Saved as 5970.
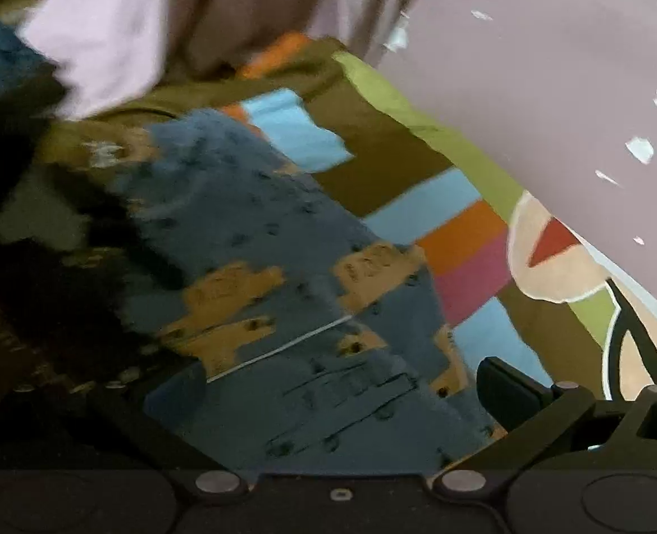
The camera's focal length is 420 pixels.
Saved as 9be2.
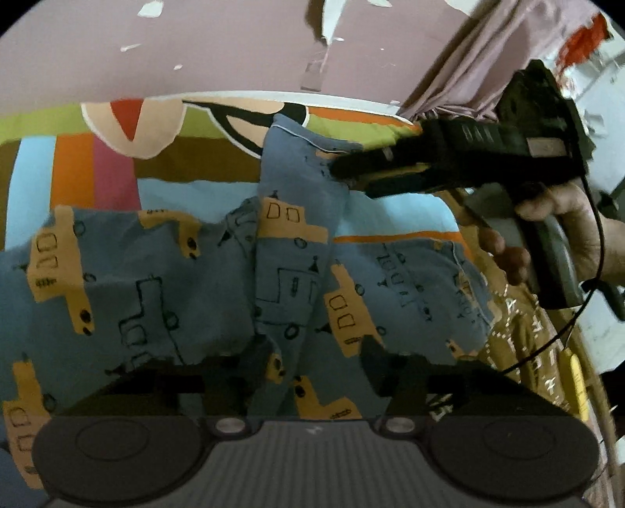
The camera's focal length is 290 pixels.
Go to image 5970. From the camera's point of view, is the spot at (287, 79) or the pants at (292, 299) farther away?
spot at (287, 79)
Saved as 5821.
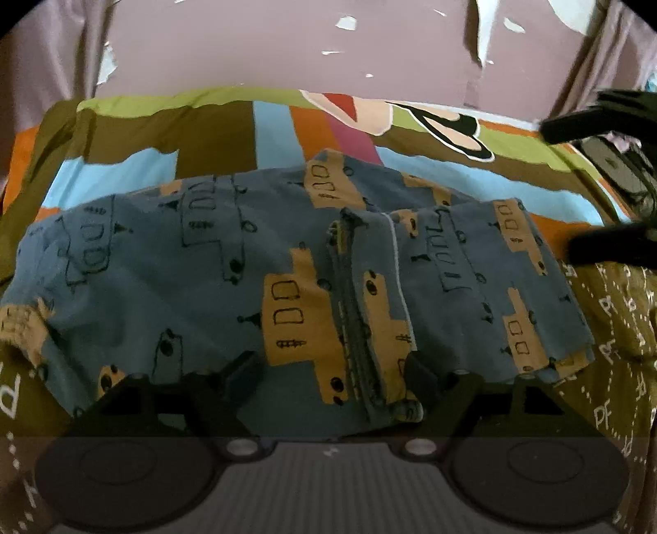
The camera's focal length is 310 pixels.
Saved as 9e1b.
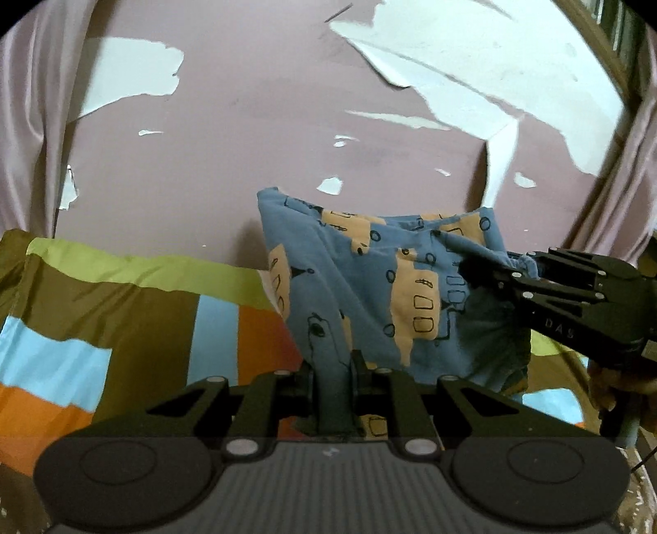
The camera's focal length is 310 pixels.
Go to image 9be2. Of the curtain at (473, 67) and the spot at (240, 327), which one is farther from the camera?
curtain at (473, 67)
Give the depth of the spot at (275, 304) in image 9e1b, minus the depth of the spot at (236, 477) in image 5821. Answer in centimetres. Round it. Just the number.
26
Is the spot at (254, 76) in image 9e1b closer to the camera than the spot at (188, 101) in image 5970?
Yes.
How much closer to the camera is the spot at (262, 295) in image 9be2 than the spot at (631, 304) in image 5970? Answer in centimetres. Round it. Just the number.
12
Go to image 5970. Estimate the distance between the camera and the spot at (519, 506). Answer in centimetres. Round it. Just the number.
5
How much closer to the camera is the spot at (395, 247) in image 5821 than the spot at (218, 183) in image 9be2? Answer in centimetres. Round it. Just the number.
6
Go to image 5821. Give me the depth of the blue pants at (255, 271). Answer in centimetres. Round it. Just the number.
17
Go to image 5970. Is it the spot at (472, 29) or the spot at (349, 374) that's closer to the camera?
spot at (349, 374)
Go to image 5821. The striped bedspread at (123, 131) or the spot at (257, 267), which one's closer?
spot at (257, 267)
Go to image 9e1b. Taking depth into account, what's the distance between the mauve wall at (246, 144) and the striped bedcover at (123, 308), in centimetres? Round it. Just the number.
21
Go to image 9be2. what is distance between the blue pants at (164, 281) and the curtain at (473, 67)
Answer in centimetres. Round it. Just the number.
70
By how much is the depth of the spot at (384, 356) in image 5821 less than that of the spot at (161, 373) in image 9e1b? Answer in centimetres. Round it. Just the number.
5
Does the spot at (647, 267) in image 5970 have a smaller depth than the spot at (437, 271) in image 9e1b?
No.
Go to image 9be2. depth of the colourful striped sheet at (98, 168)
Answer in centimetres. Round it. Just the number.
19
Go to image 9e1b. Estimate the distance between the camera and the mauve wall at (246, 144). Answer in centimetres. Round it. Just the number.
29
